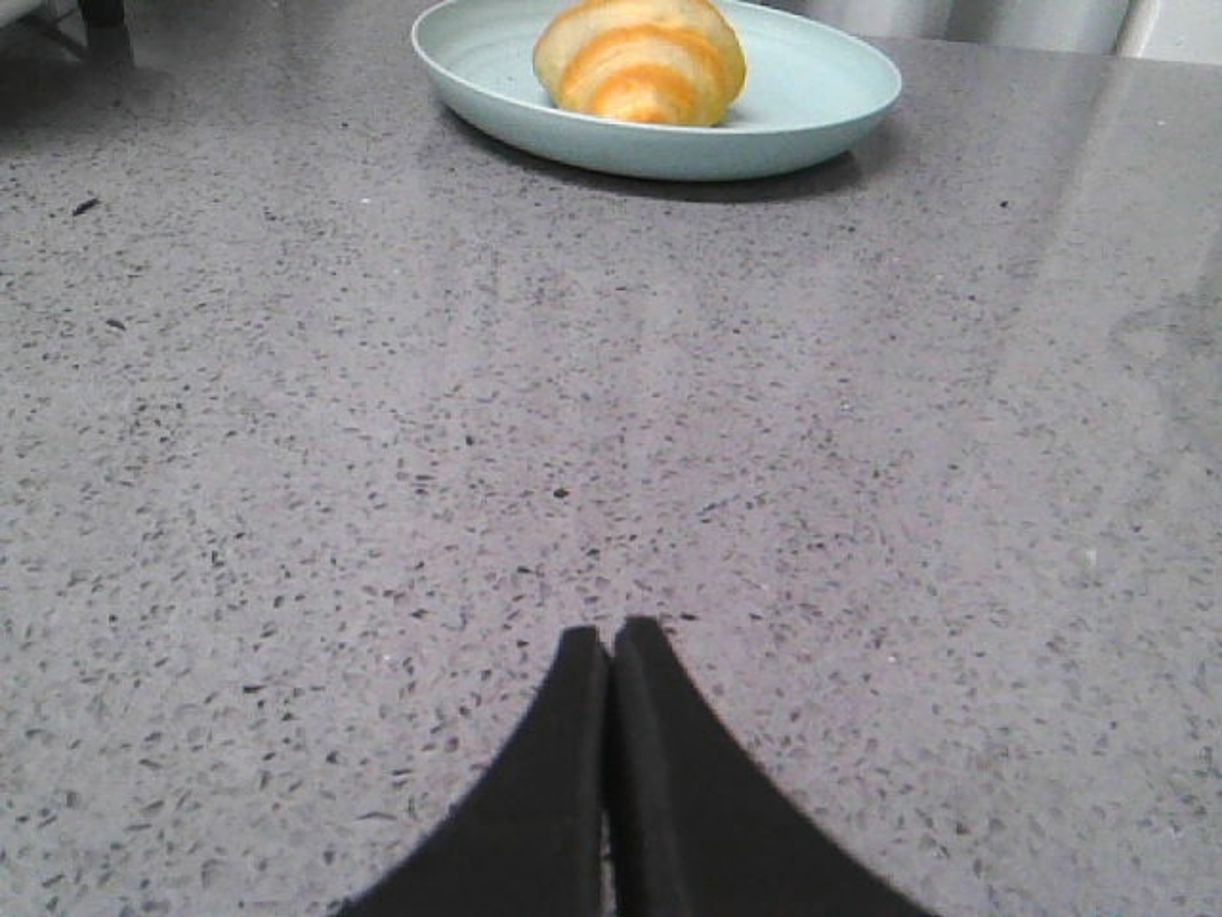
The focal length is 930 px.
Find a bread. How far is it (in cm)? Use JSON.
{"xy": [655, 62], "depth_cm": 34.6}
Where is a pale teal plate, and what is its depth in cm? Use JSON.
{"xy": [821, 86], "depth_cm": 42.9}
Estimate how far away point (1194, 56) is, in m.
0.571
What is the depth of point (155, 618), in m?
0.171
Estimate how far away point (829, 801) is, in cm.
15.4
